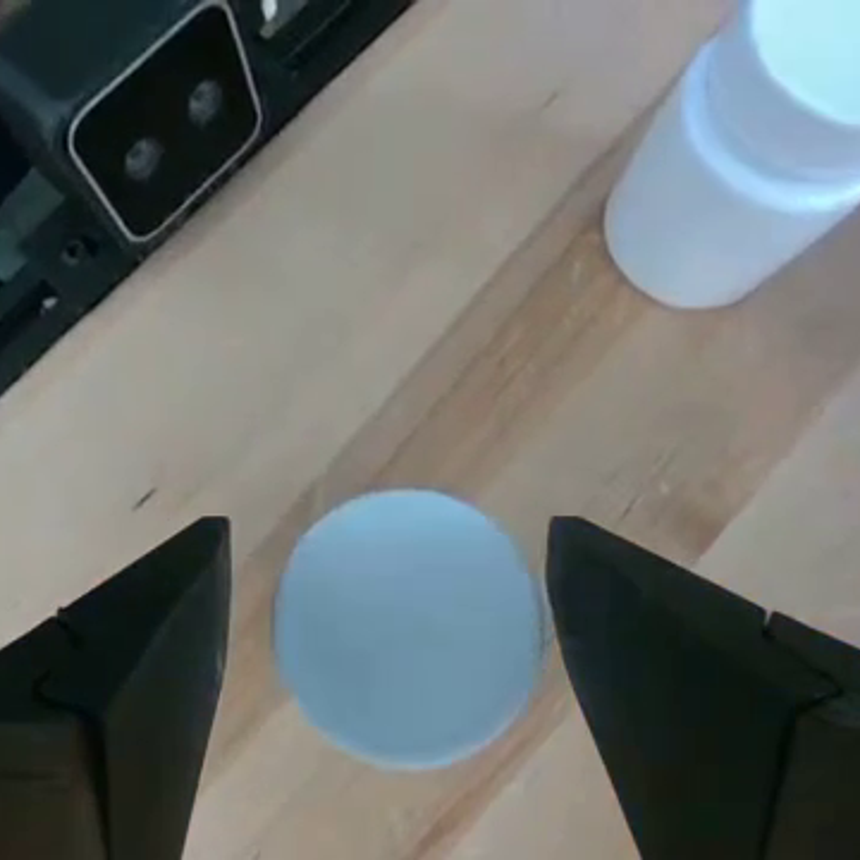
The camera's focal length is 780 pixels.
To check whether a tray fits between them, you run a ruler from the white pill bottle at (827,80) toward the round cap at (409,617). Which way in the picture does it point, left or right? Left.
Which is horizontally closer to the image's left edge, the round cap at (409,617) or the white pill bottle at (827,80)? The round cap.
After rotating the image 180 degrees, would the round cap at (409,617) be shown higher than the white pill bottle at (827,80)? Yes.
